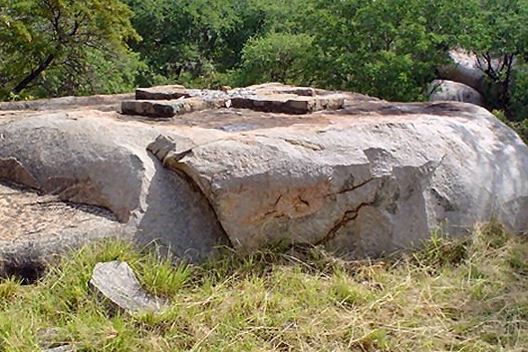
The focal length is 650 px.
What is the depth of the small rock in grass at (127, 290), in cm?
326.6
